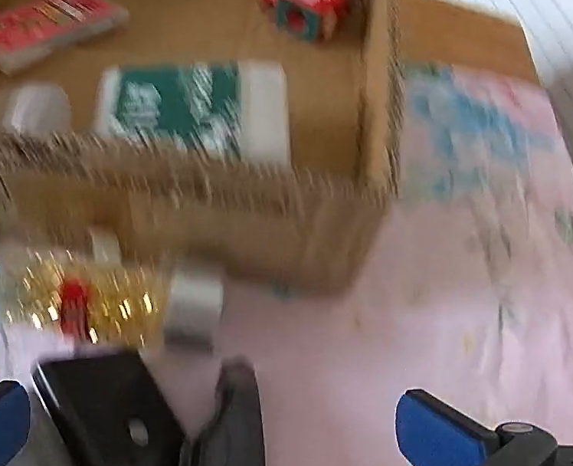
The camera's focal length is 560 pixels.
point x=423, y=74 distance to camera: 13 inches
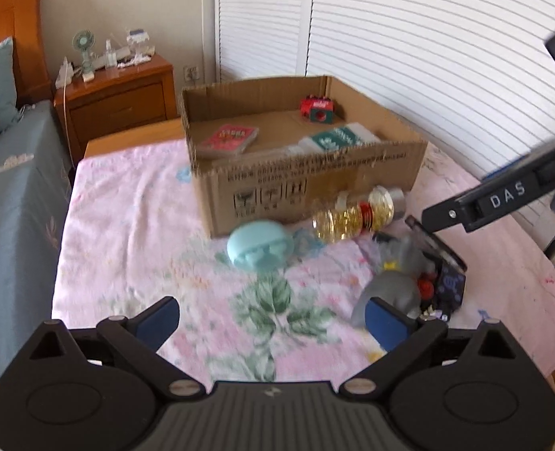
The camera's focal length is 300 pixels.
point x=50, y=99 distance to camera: 31 inches
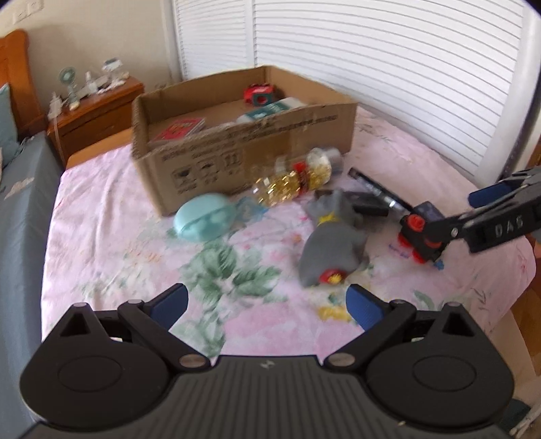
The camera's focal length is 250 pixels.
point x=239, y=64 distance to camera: 28 inches
